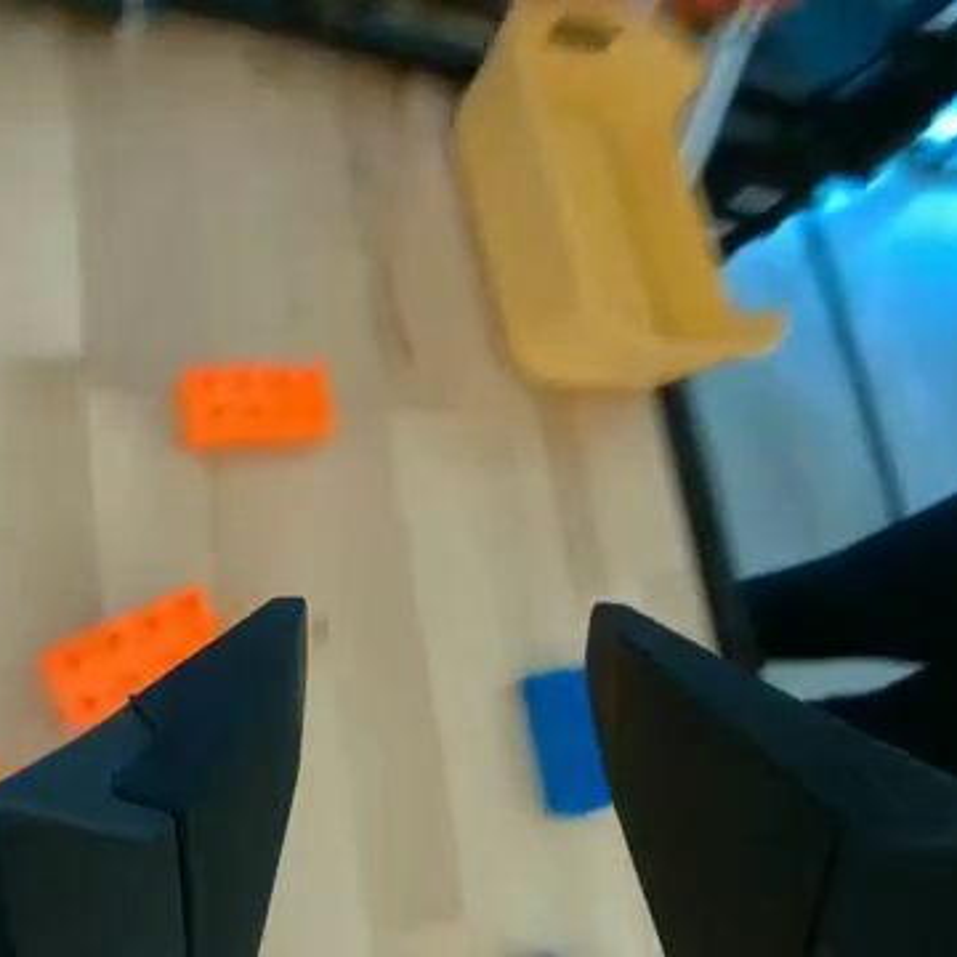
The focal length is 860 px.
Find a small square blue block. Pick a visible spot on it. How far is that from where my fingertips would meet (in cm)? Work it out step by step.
Where the fingertips would meet: pixel (443, 639), depth ≈ 11.0 cm
Small square blue block: pixel (554, 689), depth ≈ 40.1 cm
Ahead = object depth − fingertip depth = 40.1 − 11.0 = 29.1 cm
Right of the fingertips ≈ 7.8 cm
Down from the fingertips ≈ 7.4 cm
Distance = √(ahead² + right² + down²) = √(29.1² + 7.8² + 7.4²) = 31.0 cm
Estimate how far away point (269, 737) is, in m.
0.083
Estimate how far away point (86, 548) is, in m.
0.336
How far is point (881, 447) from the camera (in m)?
2.048
